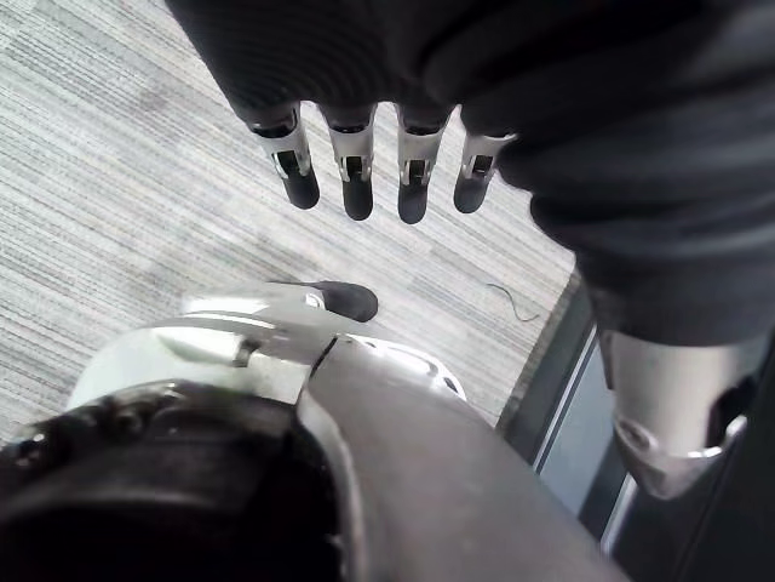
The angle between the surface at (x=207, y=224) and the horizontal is 0 deg.
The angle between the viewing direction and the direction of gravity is 11 deg.
